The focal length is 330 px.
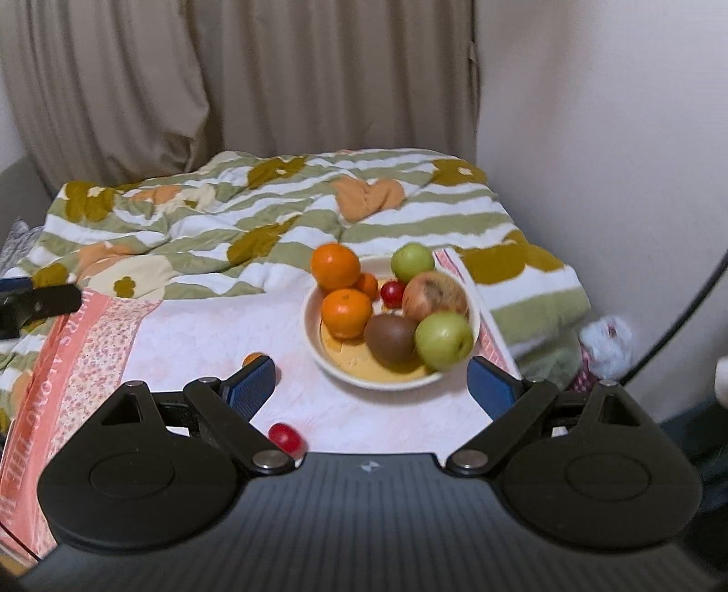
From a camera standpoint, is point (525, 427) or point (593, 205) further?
point (593, 205)

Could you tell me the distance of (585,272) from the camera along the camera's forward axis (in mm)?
800

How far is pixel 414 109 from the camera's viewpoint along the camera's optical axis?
1.377 meters

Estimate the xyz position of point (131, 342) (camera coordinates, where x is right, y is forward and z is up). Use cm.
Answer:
(-33.2, 38.5, -8.7)

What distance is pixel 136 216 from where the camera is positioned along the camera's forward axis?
92.0 cm

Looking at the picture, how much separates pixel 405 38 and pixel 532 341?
125.5 centimetres

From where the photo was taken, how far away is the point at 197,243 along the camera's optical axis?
0.848m

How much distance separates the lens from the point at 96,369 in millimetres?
348

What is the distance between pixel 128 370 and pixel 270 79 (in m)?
1.262

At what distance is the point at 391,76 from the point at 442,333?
1299 mm

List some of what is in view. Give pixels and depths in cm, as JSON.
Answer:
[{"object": "small red fruit", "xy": [285, 436], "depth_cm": 27.7}]

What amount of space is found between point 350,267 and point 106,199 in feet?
3.439

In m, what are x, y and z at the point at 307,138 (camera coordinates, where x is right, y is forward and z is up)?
(-0.270, 1.393, 0.625)

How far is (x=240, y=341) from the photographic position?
0.391m

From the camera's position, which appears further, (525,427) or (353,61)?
(353,61)

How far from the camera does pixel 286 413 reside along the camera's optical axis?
32.1 cm

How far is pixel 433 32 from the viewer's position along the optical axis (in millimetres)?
1103

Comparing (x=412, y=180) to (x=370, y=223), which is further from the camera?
(x=412, y=180)
